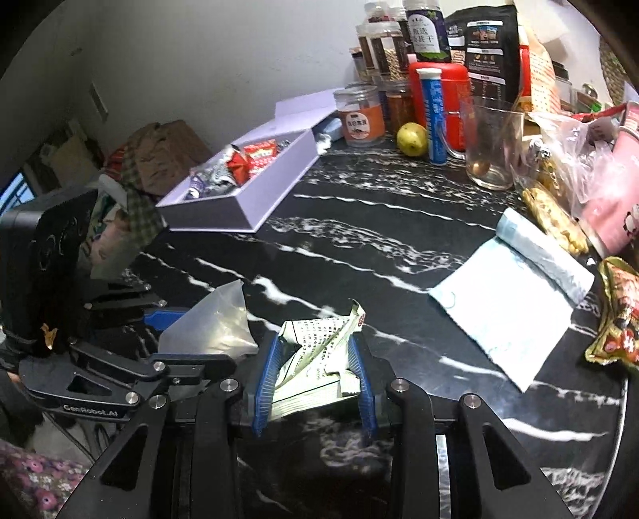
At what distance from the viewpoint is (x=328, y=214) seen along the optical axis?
0.951ft

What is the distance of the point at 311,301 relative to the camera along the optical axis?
0.694 ft

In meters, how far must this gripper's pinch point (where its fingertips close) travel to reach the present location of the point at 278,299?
0.10

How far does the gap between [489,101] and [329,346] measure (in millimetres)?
351

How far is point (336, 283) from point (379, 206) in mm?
119

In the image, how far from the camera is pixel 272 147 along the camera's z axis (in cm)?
40.2

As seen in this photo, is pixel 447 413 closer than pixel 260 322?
Yes

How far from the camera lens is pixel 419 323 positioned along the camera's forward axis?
169mm

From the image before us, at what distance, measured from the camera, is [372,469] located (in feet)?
0.36

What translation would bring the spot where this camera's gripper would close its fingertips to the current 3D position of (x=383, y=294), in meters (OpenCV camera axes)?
(0.054, -0.019, 0.066)

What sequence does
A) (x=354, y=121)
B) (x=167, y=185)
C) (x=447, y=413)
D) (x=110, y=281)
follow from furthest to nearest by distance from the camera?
(x=167, y=185)
(x=354, y=121)
(x=110, y=281)
(x=447, y=413)

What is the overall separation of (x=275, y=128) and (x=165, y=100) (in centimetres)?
90.3

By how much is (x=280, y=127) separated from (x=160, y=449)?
1.771ft

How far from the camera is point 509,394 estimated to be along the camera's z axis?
110mm

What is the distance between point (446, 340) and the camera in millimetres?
153

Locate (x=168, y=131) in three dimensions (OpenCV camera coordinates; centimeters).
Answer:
(-61.3, -59.2, 76.7)

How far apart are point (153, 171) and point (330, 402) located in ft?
3.22

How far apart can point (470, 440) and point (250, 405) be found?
7.0 cm

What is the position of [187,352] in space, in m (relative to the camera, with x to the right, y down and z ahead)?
(-0.083, 0.051, 0.138)

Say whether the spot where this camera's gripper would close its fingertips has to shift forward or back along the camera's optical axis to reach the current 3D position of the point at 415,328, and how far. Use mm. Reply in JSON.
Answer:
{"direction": "forward", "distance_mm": 38}

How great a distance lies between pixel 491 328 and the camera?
0.14 meters

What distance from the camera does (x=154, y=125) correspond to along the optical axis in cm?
72.6

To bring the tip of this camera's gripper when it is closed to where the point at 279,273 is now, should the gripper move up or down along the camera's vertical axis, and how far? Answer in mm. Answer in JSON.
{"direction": "up", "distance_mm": 36}

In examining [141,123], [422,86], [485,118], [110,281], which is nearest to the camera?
[110,281]

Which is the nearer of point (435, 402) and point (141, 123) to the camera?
point (435, 402)

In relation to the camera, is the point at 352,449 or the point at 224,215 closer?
the point at 352,449

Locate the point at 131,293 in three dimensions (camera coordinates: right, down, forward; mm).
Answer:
(-146, 16, 155)
